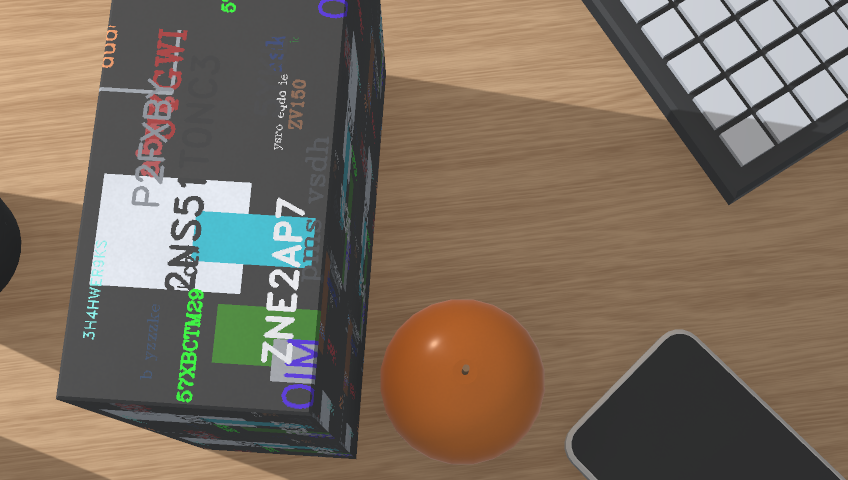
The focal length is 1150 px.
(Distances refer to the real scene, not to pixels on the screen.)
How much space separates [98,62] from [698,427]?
29.7cm

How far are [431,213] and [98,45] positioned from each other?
165 millimetres

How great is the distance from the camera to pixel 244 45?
11.58 inches

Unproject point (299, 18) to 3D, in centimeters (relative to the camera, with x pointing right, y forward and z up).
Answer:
(-3.2, 29.6, 5.7)

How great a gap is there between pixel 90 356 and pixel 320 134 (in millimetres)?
78

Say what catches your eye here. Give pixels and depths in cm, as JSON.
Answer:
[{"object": "box", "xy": [230, 224], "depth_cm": 28.3}]

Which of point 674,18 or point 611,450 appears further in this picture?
point 674,18

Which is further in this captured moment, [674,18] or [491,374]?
[674,18]

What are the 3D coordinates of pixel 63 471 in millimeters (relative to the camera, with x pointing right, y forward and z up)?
(-144, 461, -93)

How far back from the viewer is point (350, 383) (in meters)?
0.399

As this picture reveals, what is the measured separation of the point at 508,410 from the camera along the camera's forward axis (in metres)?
0.415

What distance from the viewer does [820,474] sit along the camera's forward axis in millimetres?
454

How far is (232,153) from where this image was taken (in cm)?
28.7

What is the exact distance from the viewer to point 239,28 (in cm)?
29.5

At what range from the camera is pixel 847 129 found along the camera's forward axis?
0.491m

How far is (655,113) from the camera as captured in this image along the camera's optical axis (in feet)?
1.633

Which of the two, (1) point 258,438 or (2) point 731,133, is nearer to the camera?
(1) point 258,438

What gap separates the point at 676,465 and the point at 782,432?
0.147ft
